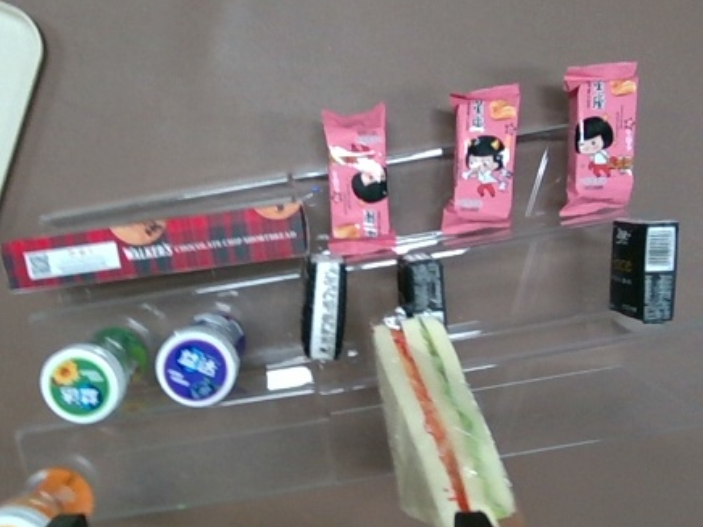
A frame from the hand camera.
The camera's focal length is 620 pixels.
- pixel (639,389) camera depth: 614 millimetres
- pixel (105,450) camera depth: 596 millimetres
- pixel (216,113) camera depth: 574 millimetres
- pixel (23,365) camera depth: 584 millimetres
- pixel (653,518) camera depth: 629 millimetres
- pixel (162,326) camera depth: 567 millimetres
